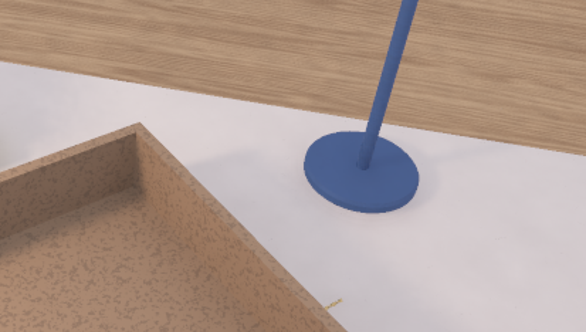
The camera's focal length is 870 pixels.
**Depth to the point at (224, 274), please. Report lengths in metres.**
0.792 m.

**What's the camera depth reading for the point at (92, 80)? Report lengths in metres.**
1.010 m.

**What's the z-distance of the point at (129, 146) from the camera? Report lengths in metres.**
0.841 m.

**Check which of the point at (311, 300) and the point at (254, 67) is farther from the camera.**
The point at (254, 67).

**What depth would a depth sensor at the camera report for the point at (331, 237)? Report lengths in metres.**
0.876 m.

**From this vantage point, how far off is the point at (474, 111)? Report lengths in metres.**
2.185 m.

